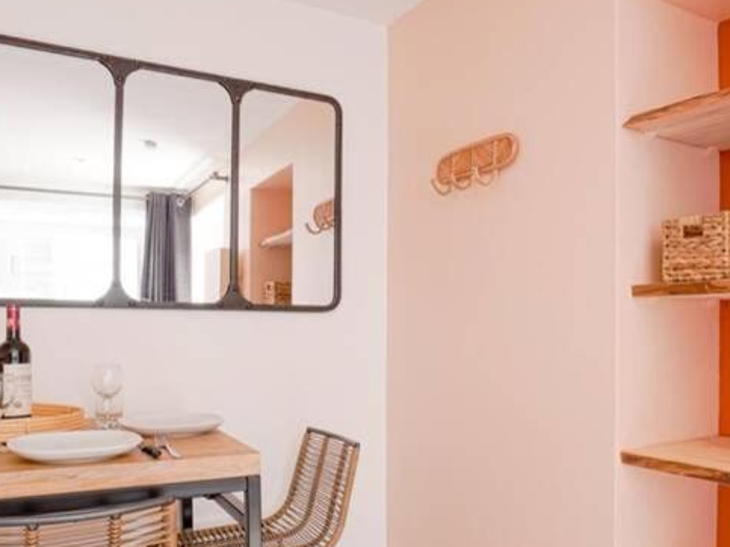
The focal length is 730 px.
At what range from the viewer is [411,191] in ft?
8.75

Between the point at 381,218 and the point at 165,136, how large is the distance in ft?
2.67

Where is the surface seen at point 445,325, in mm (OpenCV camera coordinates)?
(275, 178, 2431)

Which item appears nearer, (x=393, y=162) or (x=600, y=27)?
(x=600, y=27)

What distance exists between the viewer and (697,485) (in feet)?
6.10

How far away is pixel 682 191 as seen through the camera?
6.18 feet

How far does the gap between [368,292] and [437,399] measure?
535 mm

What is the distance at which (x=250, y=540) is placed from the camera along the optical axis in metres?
1.70

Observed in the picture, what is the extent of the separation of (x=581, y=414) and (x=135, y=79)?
1731 millimetres

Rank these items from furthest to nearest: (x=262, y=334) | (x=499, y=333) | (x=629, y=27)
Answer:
1. (x=262, y=334)
2. (x=499, y=333)
3. (x=629, y=27)

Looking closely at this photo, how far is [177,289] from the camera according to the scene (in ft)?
8.07

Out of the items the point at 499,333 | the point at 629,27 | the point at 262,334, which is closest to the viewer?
the point at 629,27

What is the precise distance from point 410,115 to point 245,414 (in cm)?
121

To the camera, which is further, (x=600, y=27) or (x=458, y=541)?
(x=458, y=541)

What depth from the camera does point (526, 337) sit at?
6.73 feet

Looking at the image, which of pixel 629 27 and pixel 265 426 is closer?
pixel 629 27

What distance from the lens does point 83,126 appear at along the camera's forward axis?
240cm

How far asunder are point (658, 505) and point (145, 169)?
6.05ft

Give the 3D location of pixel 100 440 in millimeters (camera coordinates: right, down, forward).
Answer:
(-629, 407, 1809)

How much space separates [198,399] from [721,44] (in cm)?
193

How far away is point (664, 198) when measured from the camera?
6.04ft

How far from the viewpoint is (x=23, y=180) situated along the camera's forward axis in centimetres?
231

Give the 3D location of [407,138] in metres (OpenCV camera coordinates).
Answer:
(0.16, -0.49, 2.71)
